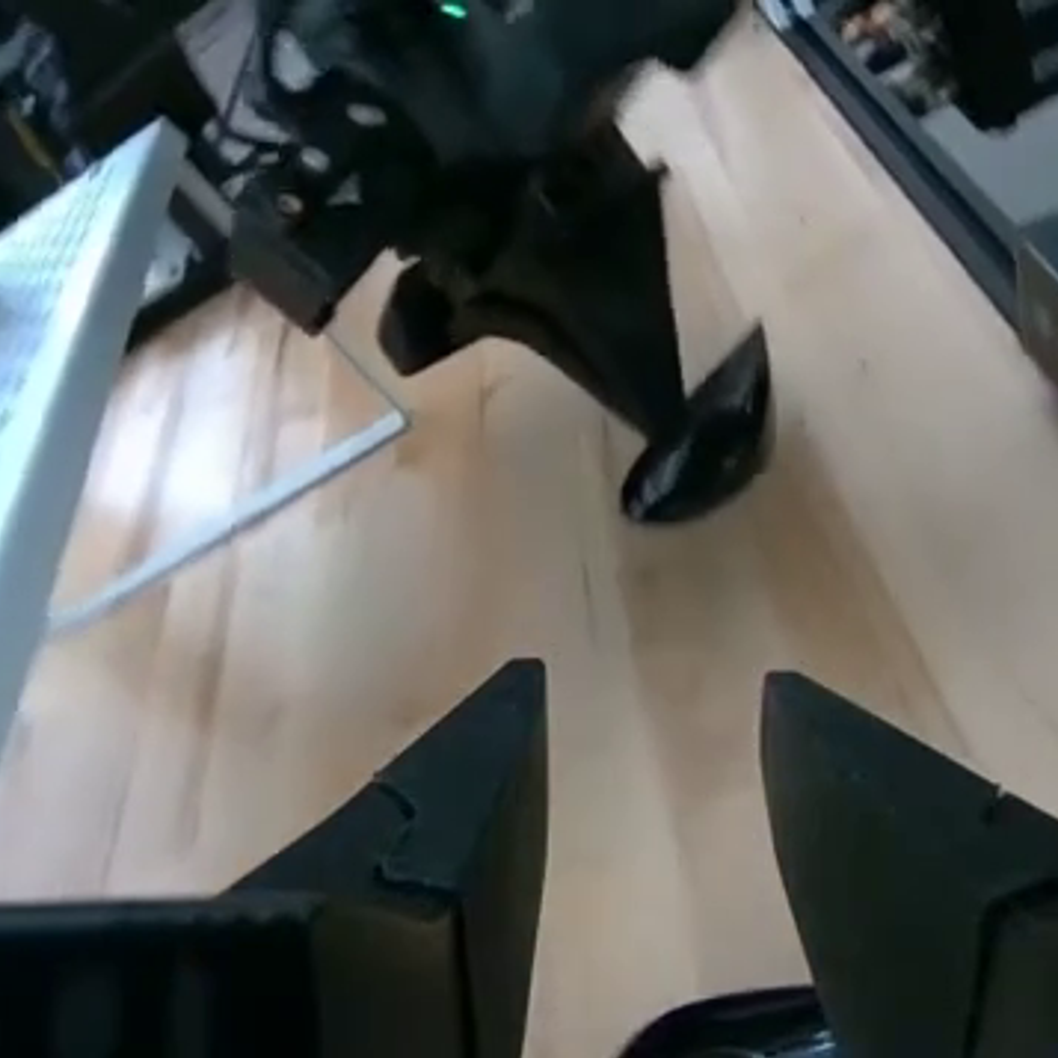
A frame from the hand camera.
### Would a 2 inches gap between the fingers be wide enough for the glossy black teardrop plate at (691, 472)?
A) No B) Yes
B) Yes

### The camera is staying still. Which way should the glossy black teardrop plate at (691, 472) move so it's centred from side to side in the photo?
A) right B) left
B) left

